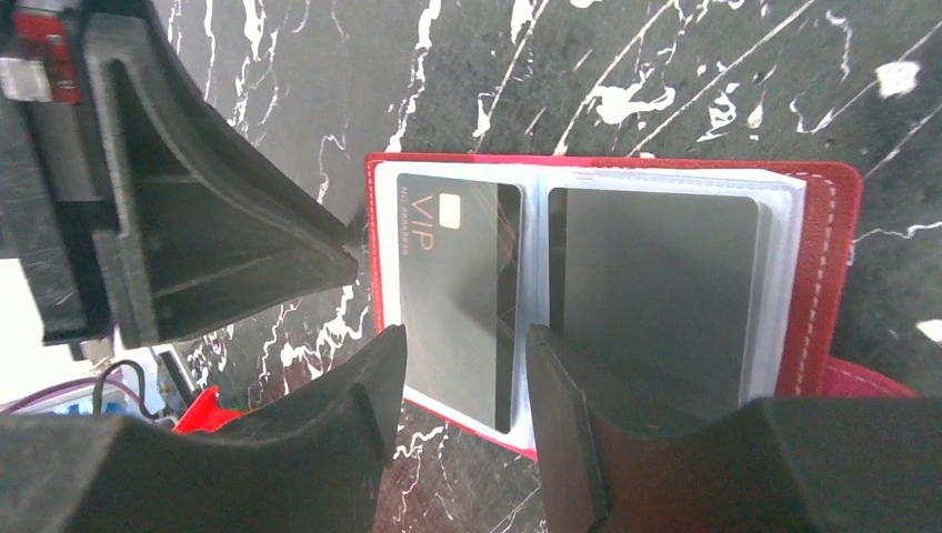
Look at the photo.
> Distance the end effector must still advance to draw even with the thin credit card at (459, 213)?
Approx. 3.0 centimetres.
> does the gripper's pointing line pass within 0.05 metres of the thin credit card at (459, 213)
Yes.
